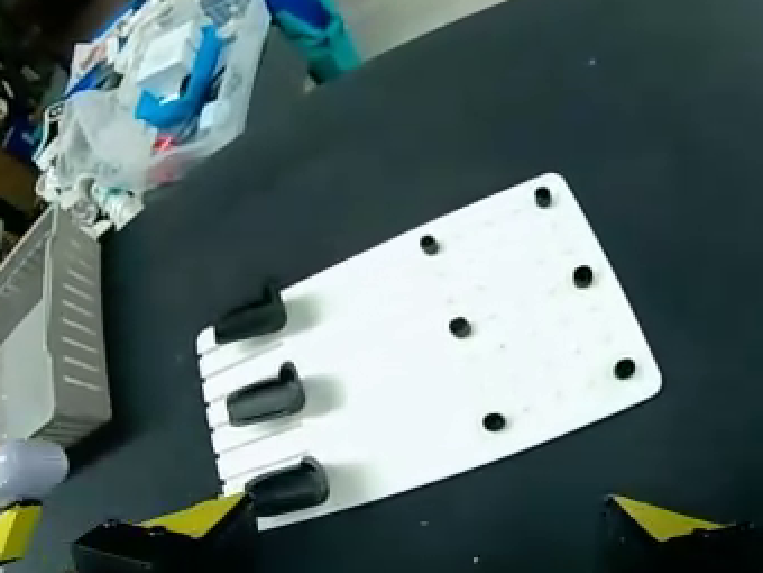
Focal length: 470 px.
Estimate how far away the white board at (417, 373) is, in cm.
31.0
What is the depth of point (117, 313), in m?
0.403
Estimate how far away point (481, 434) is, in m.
0.272
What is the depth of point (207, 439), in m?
0.332
